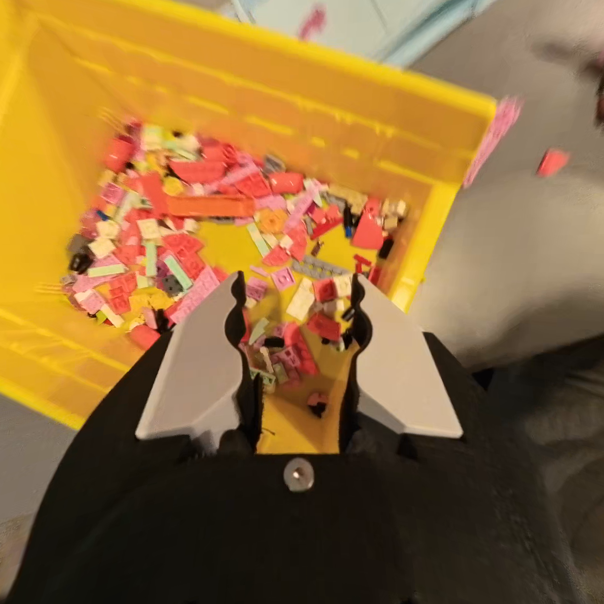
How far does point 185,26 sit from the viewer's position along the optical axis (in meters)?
0.124

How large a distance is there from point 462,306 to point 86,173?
33.4 centimetres

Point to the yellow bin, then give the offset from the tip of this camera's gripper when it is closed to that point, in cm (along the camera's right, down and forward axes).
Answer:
[248, 98], offset (-3.2, -10.6, -0.2)

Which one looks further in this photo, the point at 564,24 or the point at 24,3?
the point at 564,24

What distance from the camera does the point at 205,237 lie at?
0.733ft

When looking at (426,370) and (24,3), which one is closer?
(426,370)

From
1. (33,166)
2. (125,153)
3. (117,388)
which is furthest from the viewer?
(125,153)

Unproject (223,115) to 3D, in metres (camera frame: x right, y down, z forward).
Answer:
(-0.054, -0.128, 0.175)

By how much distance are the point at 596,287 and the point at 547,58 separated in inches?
7.29

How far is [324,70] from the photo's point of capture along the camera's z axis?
0.118m

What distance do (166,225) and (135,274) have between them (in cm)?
5.2

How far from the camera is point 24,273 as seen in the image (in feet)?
0.669

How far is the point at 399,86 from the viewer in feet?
0.370

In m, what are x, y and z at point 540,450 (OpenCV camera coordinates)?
(0.185, 0.115, 0.196)

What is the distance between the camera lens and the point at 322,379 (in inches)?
8.32

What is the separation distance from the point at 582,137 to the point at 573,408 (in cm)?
21.1

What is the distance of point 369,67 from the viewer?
0.371 ft

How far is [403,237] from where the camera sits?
17.9 centimetres
